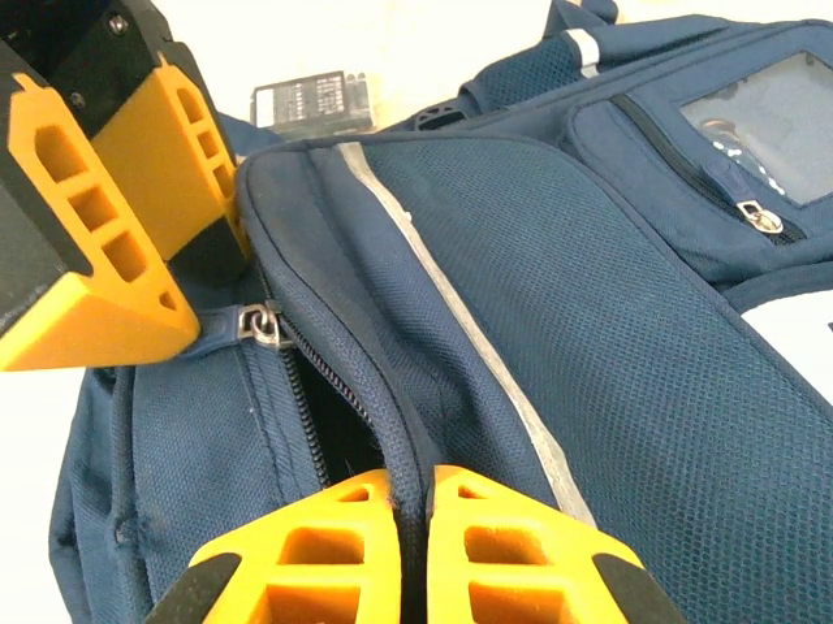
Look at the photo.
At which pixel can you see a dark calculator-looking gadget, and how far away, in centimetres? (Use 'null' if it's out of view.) 315,98, 36 centimetres
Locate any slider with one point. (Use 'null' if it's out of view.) 263,324
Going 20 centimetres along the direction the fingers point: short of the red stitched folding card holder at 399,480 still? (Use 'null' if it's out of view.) null
